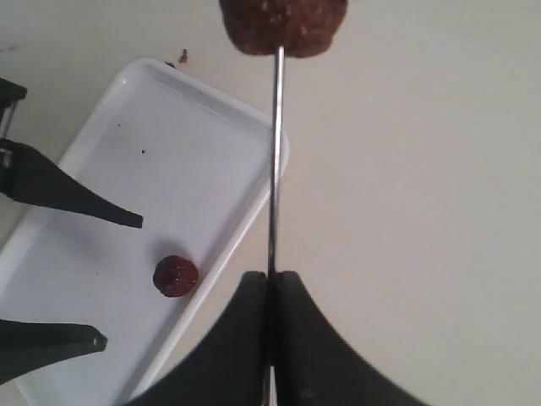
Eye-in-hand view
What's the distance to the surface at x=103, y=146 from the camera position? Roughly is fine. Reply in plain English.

Close to 352 millimetres.

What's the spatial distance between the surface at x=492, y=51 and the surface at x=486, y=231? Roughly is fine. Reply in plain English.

Straight line: 104 millimetres.

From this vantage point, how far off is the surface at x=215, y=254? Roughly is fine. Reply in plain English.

The surface at x=215, y=254 sits about 272 millimetres away.

